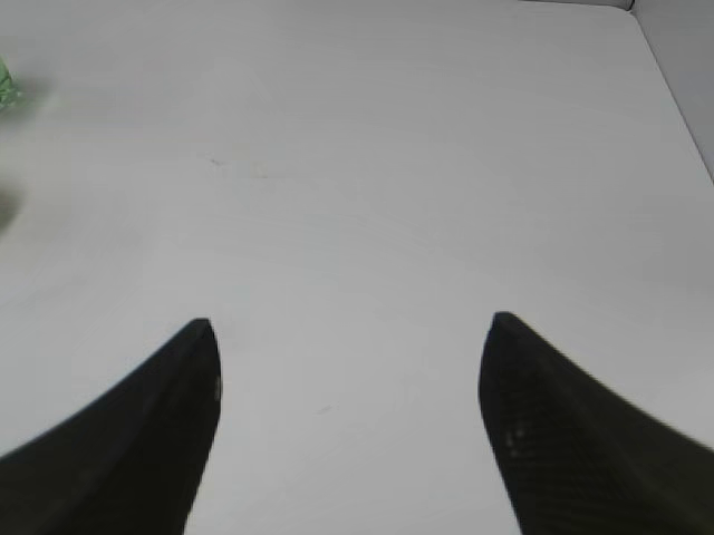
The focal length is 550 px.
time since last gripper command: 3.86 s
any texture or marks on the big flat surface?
Mostly plain, with a few faint smudges
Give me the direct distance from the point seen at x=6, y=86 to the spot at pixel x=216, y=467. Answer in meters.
0.394 metres
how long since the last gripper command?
3.86 s
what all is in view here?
Two dark gripper fingers, a pale grey flat surface, and part of a green object at the left edge.
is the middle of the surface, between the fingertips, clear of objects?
Yes, it's clear
